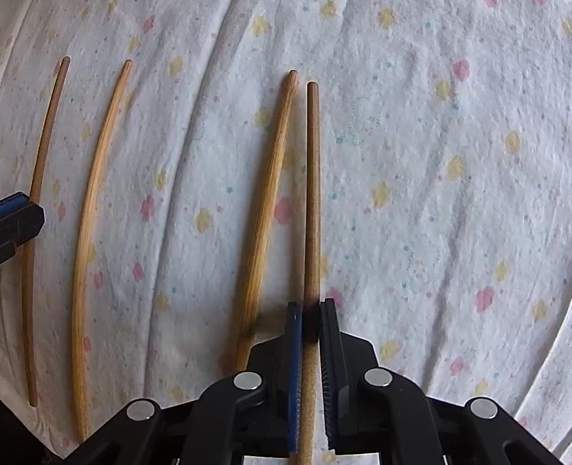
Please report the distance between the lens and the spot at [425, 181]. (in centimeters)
11.7cm.

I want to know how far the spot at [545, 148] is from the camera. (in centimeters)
10.5cm.

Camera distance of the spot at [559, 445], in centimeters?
10.9cm.

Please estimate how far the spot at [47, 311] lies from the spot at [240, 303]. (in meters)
0.128m.

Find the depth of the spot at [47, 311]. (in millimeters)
163mm.

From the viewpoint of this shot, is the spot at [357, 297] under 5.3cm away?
No.

